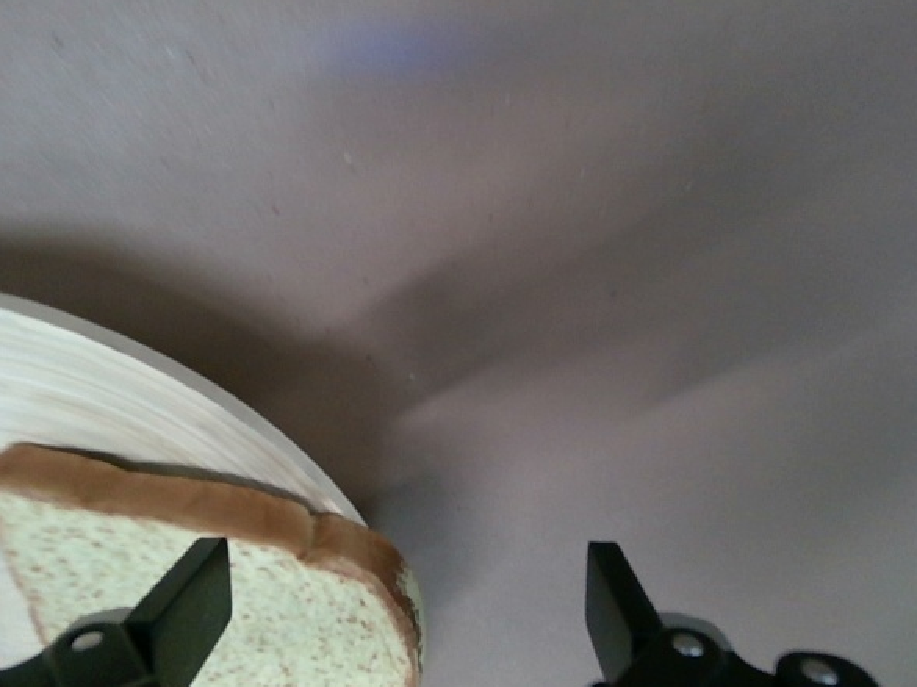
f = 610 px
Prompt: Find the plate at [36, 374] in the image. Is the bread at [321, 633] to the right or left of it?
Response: right

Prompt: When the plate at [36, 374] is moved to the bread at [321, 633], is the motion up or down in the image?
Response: down

